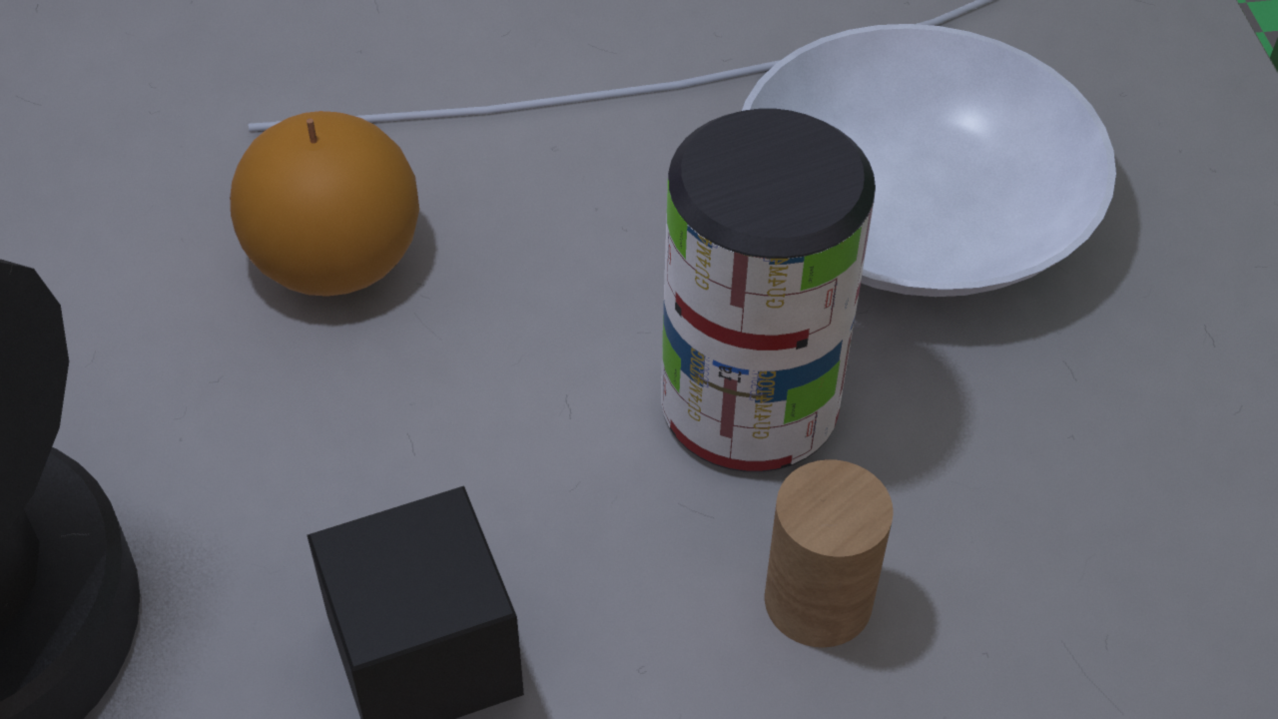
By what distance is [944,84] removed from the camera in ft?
2.38

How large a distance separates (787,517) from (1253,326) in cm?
23.7

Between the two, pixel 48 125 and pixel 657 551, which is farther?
pixel 48 125

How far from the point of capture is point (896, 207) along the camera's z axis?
698mm

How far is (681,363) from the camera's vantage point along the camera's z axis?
0.59 m

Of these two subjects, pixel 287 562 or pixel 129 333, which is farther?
pixel 129 333

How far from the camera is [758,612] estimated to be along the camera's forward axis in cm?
58.3

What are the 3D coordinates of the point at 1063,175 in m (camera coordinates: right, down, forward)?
(0.171, -0.074, 0.692)

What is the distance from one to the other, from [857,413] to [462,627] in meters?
0.19

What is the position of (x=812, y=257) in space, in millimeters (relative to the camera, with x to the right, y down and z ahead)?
(53, -32, 529)

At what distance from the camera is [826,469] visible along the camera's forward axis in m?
0.55

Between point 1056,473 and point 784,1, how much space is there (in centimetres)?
27.6

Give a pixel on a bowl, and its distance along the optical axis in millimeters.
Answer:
[955,152], 719 millimeters

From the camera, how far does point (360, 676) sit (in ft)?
1.69

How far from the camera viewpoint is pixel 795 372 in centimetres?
57.3

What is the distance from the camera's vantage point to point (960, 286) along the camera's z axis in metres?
0.63

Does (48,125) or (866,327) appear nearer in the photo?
(866,327)

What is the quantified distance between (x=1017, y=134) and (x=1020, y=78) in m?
0.02

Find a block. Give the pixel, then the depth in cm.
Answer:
[419,610], 52.2 cm
